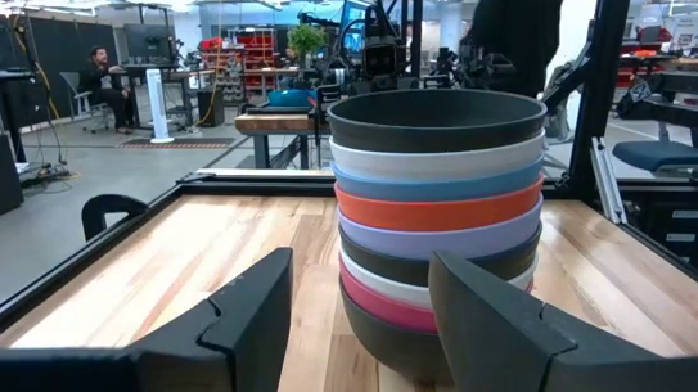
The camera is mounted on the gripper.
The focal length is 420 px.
- Is the tool tip left of the black bowl at (388, 127)? (yes/no)
- yes
